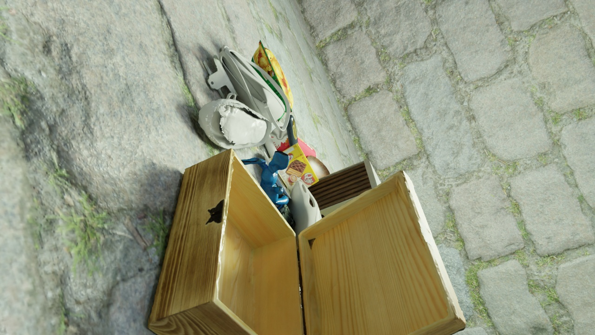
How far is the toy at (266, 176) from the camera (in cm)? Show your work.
Opposite edges: (244, 159), (280, 208)
Physical size ≈ 13.5 cm
Size in the image = √((280 − 244)² + (208 − 159)²) = 61 px
Focal length ≈ 430 px
Distance from the camera = focal length × physical size / size in the image = 430 × 13.5 / 61 = 95.2 cm
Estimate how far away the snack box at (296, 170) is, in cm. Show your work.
Opposite edges: (287, 147), (309, 186)
Physical size ≈ 11.8 cm
Size in the image = √((309 − 287)² + (186 − 147)²) = 45 px
Distance from the camera = focal length × physical size / size in the image = 430 × 11.8 / 45 = 112.8 cm
